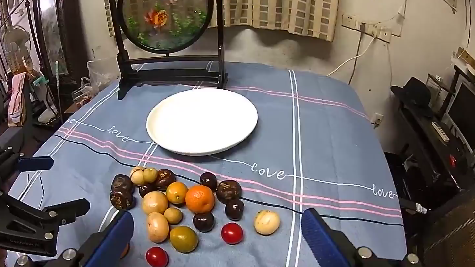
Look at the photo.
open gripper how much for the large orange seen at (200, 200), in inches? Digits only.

1.8

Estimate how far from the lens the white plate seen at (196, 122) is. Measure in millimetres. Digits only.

483

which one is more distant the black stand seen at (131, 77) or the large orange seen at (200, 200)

black stand

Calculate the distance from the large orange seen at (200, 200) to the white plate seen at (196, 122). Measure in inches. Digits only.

9.3

